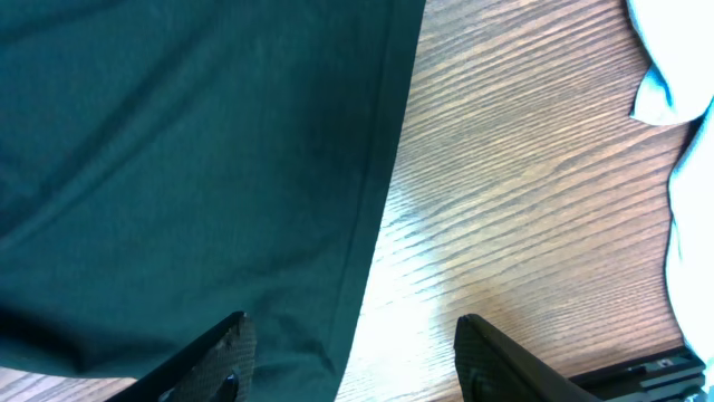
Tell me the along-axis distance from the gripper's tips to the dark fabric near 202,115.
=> Estimated 134 millimeters.
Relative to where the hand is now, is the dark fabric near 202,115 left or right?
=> Left, that's it.
